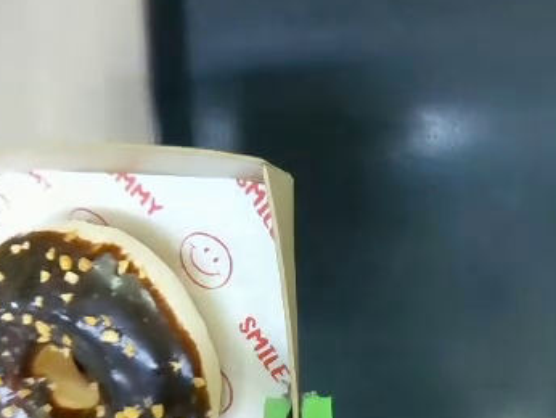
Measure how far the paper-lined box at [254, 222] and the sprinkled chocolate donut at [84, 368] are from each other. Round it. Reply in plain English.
The distance of the paper-lined box at [254, 222] from the sprinkled chocolate donut at [84, 368] is about 0.06 metres.
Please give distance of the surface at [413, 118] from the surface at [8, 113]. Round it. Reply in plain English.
The distance separating the surface at [413, 118] and the surface at [8, 113] is roughly 0.26 metres.
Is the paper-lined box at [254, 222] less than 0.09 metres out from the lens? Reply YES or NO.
NO
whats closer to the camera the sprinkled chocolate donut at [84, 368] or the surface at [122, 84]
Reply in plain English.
In the comparison between the sprinkled chocolate donut at [84, 368] and the surface at [122, 84], the closer to the camera is the sprinkled chocolate donut at [84, 368].
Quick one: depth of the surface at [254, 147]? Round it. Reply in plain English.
From the lens, the surface at [254, 147] is about 0.35 metres away.
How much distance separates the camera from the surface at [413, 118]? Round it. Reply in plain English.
The z-distance from the camera to the surface at [413, 118] is 0.33 metres.
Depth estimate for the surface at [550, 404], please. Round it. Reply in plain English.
Along the camera's viewing axis, the surface at [550, 404] is 0.36 metres out.
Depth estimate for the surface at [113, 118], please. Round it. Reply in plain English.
In camera coordinates, the surface at [113, 118] has a depth of 0.36 metres.
